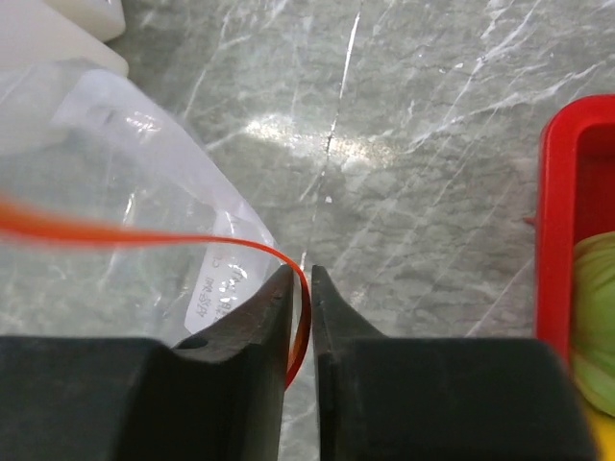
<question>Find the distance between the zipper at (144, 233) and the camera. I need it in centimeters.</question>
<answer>34.0 centimeters</answer>
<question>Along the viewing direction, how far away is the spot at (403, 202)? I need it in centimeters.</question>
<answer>27.4 centimeters</answer>
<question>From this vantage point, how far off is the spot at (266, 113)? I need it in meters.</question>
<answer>0.301 meters</answer>
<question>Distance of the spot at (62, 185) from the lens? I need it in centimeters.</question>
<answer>35.4 centimeters</answer>
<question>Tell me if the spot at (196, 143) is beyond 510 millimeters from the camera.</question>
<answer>No</answer>
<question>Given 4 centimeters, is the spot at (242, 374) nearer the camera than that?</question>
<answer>No</answer>
